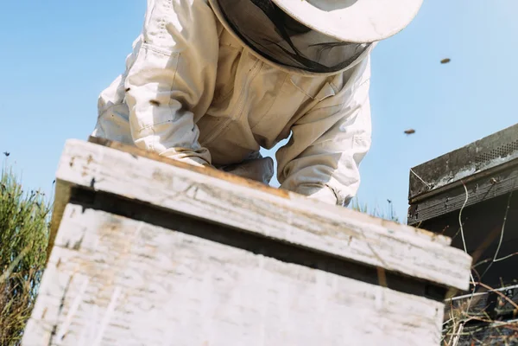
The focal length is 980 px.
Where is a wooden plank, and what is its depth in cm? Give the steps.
Location: (268, 213)
Opposite edges: (64, 157), (468, 268)
Apparent size = √((468 − 64)² + (268 − 157)²) = 419 px
Actual size ≈ 50.9 cm
Depth = focal length × actual size ÷ apparent size = 980 × 50.9 ÷ 419 = 119.1 cm
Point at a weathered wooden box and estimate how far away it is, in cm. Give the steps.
Location: (473, 203)
Opposite edges: (461, 148), (494, 286)
Apparent size = √((494 − 461)² + (286 − 148)²) = 142 px
Actual size ≈ 26.8 cm
Depth = focal length × actual size ÷ apparent size = 980 × 26.8 ÷ 142 = 185.0 cm
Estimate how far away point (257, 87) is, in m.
1.667
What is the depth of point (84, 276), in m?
1.149
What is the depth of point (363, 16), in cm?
151.0
